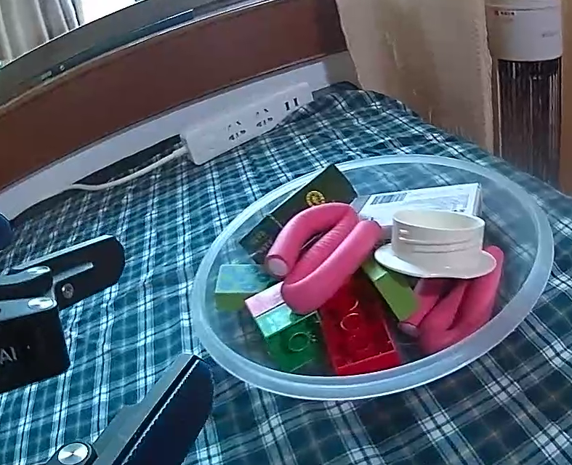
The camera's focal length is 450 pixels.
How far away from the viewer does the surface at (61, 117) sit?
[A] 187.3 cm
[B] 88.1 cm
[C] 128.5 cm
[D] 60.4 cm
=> [D] 60.4 cm
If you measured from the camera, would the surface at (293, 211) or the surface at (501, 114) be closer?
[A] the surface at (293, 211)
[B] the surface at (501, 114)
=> [A] the surface at (293, 211)
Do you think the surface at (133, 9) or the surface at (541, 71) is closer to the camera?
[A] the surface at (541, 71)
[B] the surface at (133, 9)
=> [A] the surface at (541, 71)
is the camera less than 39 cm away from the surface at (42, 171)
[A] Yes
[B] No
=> [B] No
